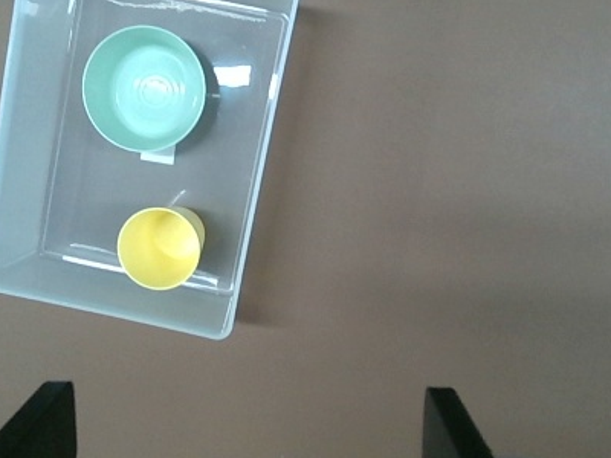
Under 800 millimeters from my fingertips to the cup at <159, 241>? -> Yes
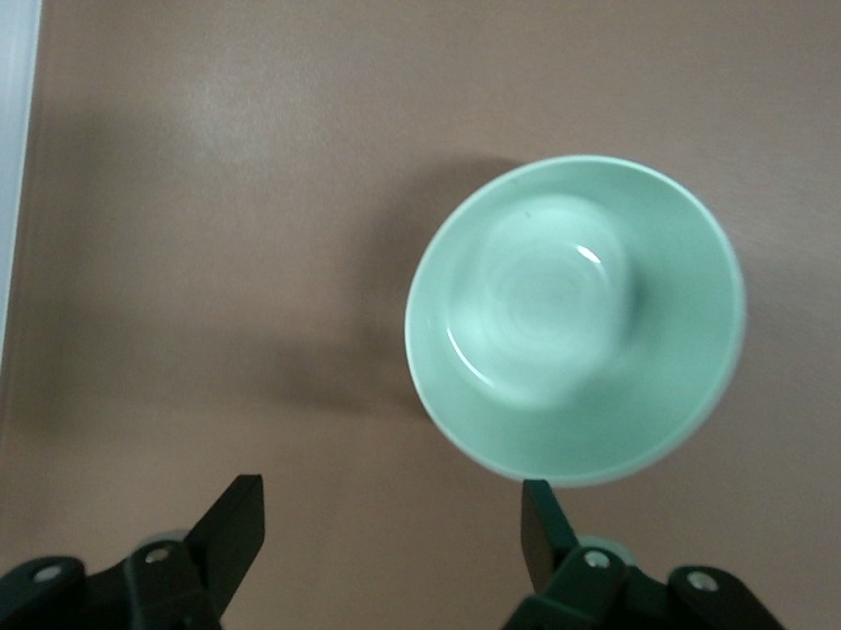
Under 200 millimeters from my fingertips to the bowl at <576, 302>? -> Yes
